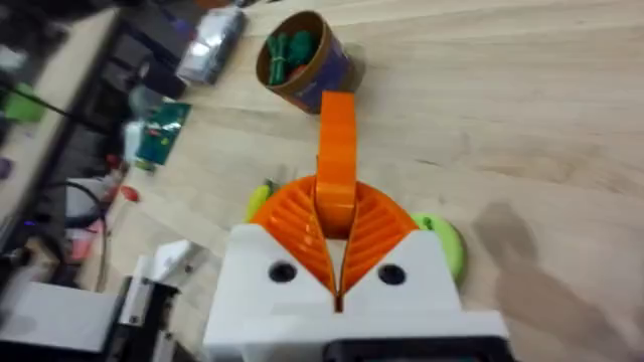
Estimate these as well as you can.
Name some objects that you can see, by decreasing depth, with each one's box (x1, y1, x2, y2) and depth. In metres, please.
green plastic object: [4, 83, 45, 123], 1.764 m
green plastic object: [137, 103, 191, 165], 0.896 m
silver plastic package: [177, 6, 247, 83], 0.857 m
small red object: [120, 186, 140, 202], 0.852 m
green plastic object: [267, 33, 288, 85], 0.588 m
green plastic object: [287, 31, 318, 69], 0.576 m
green plastic object: [246, 179, 279, 223], 0.560 m
green plastic object: [411, 213, 466, 284], 0.390 m

